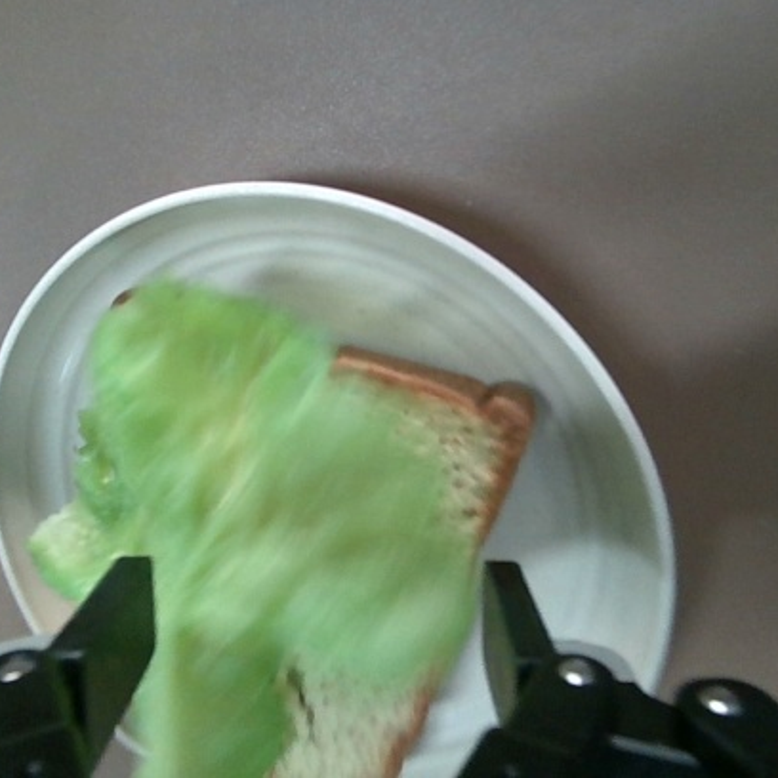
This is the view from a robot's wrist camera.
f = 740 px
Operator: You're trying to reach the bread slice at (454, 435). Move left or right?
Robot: Relative to the gripper, the bread slice at (454, 435) is on the right.
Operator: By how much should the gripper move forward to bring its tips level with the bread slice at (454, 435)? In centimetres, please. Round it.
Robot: Ignoring sideways offset, the bread slice at (454, 435) is ahead of the fingertips along the approach axis by 2 centimetres.
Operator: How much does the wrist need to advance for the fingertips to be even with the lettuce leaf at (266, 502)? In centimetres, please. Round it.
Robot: Ignoring sideways offset, the lettuce leaf at (266, 502) is ahead of the fingertips along the approach axis by 2 centimetres.
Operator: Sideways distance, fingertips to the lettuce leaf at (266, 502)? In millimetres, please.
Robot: Taken left-right from the claw, the lettuce leaf at (266, 502) is located 16 millimetres to the left.
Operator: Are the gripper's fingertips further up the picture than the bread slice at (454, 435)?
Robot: No.
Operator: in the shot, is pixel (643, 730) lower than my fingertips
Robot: Yes.
